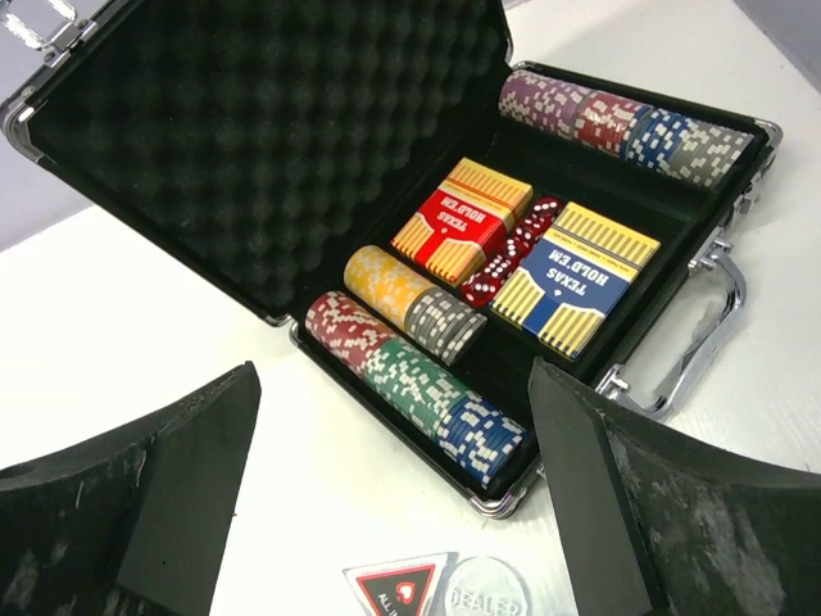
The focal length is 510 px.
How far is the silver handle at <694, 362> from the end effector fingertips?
About 8.6 in
